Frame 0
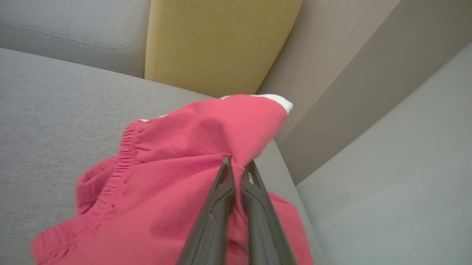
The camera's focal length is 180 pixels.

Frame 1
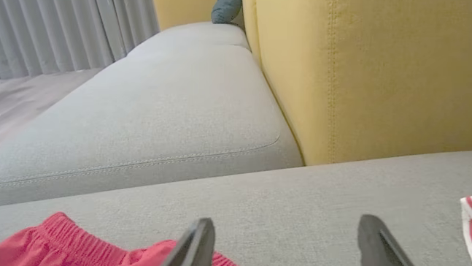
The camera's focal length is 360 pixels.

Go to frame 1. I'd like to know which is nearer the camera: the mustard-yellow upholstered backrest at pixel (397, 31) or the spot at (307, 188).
spot at (307, 188)

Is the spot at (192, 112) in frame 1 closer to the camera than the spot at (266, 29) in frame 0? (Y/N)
N

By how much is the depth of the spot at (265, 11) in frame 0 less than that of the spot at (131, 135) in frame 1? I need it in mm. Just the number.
272

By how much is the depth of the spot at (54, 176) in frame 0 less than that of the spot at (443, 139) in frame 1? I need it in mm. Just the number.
326

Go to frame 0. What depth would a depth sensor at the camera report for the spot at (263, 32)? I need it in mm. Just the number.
390

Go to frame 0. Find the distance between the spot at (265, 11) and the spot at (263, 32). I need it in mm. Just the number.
38

